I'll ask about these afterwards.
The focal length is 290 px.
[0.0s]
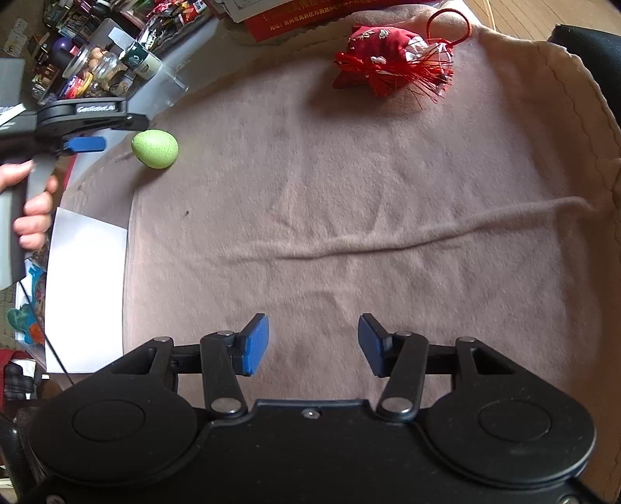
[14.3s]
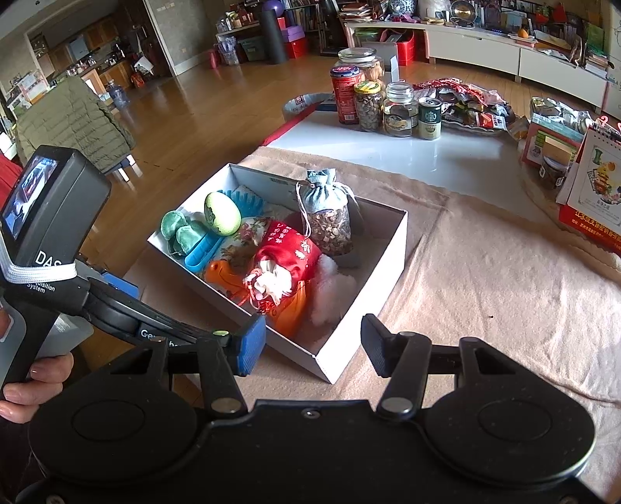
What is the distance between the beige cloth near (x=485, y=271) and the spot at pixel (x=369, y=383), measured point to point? ~22.3 centimeters
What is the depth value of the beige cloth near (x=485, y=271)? ~35.7 centimeters
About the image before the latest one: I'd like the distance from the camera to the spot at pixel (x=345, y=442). ~4.8 centimeters
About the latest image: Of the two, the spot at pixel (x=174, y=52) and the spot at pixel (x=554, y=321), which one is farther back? The spot at pixel (x=174, y=52)
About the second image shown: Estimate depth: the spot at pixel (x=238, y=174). ~45.0 centimeters
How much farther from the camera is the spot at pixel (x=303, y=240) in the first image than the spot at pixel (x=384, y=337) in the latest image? 12.0 centimeters
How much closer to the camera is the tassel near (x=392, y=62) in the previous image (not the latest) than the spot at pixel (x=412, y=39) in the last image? 136.5 centimeters
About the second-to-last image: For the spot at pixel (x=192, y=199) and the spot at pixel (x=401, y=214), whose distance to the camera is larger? The spot at pixel (x=192, y=199)
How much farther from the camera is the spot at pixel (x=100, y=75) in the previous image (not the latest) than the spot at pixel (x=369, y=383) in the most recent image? 8.4 centimeters
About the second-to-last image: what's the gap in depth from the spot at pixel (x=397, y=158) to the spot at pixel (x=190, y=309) ~5.1 centimeters
